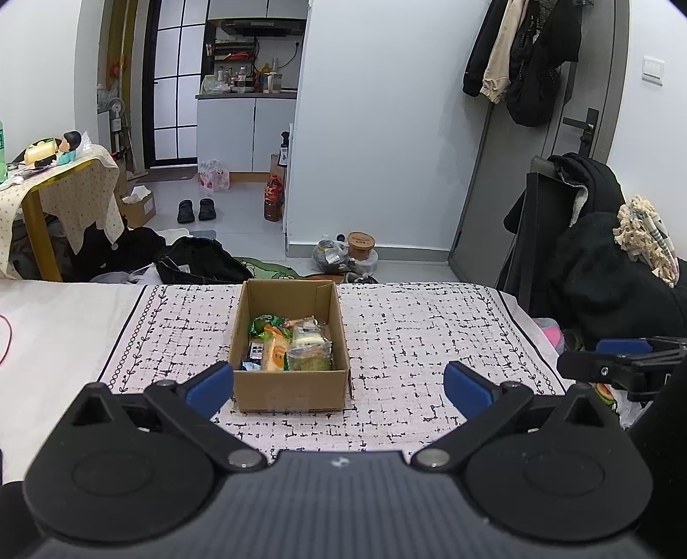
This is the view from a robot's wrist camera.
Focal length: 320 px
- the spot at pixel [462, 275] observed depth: 1.7 metres
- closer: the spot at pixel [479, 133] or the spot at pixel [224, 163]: the spot at pixel [479, 133]
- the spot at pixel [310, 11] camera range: 1.0 metres
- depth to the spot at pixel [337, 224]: 1.6 metres
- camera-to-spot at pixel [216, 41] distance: 2.2 metres
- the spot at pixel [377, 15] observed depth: 1.0 metres
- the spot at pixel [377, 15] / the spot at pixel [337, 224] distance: 1.1 metres
